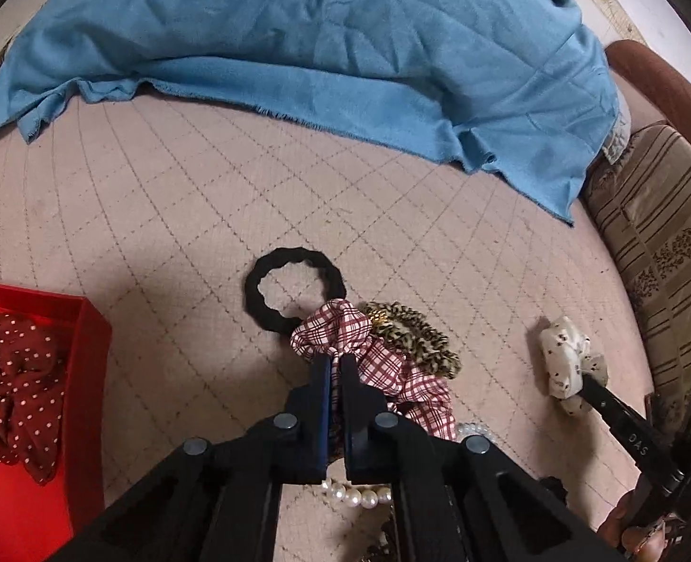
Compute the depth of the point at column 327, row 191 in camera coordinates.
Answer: 21.3 centimeters
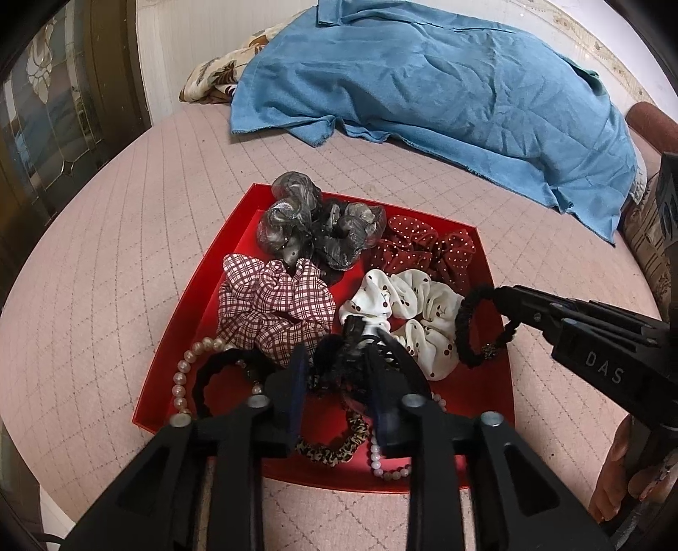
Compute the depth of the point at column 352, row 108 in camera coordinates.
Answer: 40.2 centimeters
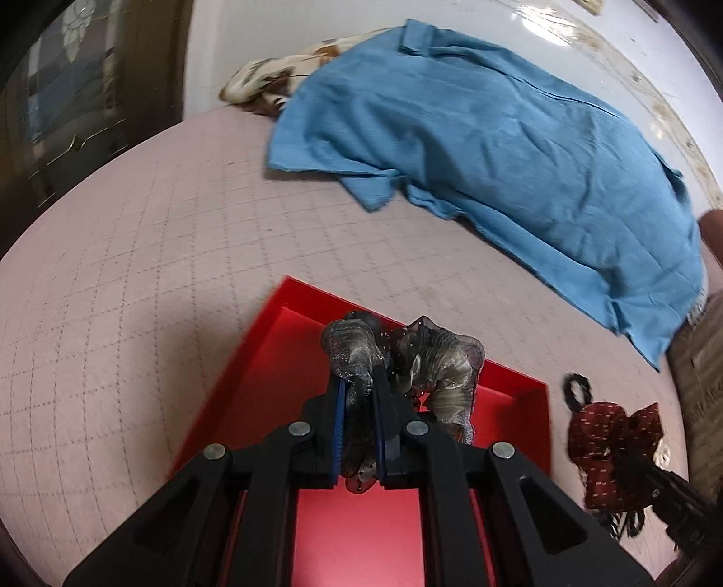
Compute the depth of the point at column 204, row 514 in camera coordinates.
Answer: 4.0 centimeters
